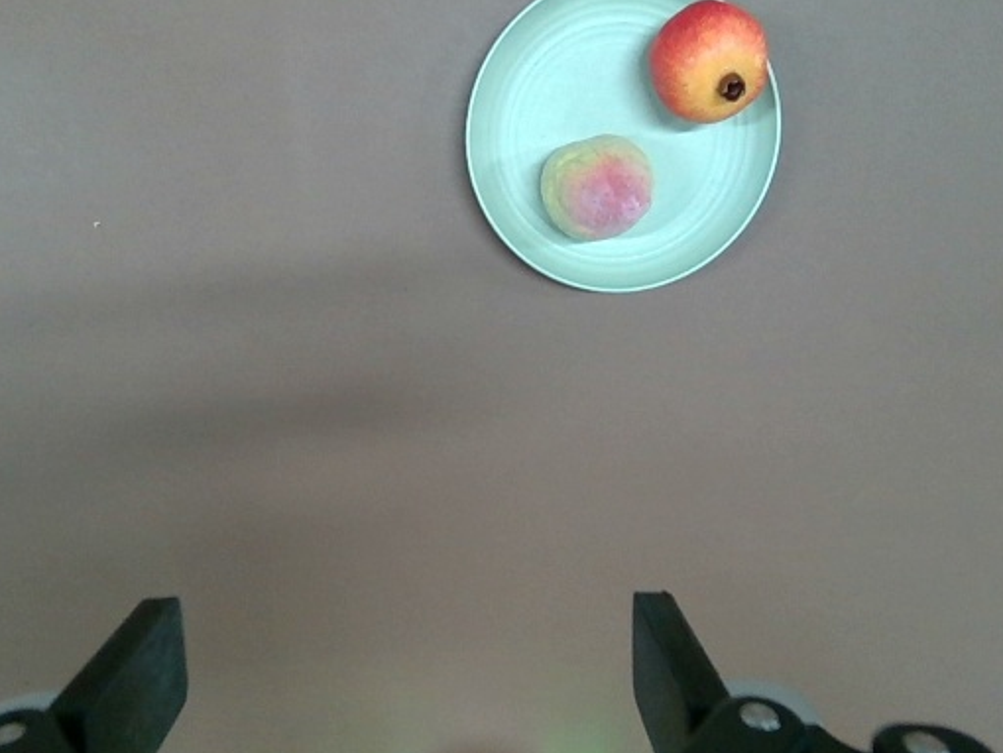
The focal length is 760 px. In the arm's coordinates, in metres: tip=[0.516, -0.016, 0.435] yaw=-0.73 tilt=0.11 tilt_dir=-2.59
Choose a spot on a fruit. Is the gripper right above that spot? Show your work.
Fruit: pixel (710, 52)
Where the gripper would land: (456, 284)
Error right in the picture ≈ 0.164 m
Error up in the picture ≈ 0.160 m
Picture right, in the arm's axes = (cos(yaw), sin(yaw)) = (cos(-0.73), sin(-0.73)) = (0.745, -0.667)
Picture up, in the arm's axes = (-sin(yaw), cos(yaw)) = (0.667, 0.745)
Move = error right · picture right + error up · picture up = 0.164 · (0.745, -0.667) + 0.160 · (0.667, 0.745) = (0.229, 0.010) m
Target = tip + move = (0.516, -0.016) + (0.229, 0.010) = (0.745, -0.006) m
Distance to move = √(0.229² + 0.010²) = 0.229 m
Lined up (within 0.02 m)? 0.229 ≥ 0.02, so no
